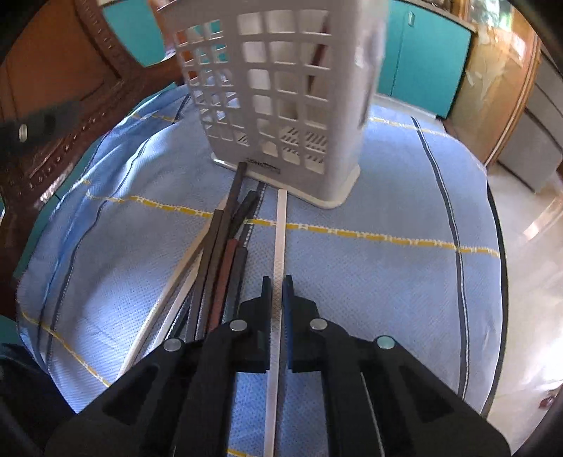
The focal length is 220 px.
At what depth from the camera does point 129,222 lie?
17.0cm

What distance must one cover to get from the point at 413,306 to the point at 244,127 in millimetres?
175

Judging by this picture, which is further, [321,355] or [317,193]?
[317,193]

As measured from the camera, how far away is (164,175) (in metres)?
0.199

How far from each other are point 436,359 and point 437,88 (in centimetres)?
150.1

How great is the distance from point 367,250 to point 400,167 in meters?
0.104

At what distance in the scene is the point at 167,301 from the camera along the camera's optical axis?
13.0 centimetres

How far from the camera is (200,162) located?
20.7 centimetres

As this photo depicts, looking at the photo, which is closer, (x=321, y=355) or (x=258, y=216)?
(x=321, y=355)

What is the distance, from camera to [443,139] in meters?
0.206

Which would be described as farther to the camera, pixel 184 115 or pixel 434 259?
pixel 184 115

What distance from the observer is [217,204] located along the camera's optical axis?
17.7 cm

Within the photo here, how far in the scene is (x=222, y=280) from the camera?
13.4 cm

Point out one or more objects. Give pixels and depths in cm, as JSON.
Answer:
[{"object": "white chopstick", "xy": [280, 232], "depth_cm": 15.6}]

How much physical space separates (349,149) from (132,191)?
0.687 feet

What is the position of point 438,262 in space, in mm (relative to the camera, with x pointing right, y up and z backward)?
(123, -26, -132)

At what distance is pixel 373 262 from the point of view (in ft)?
0.463

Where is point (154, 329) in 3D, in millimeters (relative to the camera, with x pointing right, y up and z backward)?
(-85, -69, -119)
